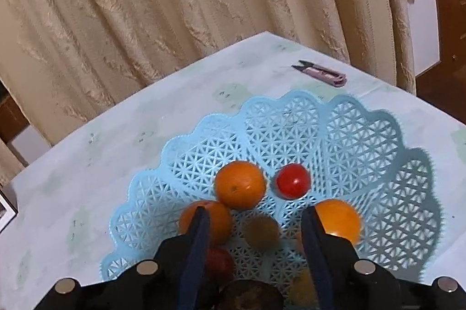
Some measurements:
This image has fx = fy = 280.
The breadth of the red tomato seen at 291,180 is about 28 mm.
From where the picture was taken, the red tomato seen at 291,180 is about 201 mm away.
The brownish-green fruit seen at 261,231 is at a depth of 179 mm.
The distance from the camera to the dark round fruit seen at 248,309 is 135 mm.
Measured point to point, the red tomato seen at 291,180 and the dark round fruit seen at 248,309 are 97 mm apart.
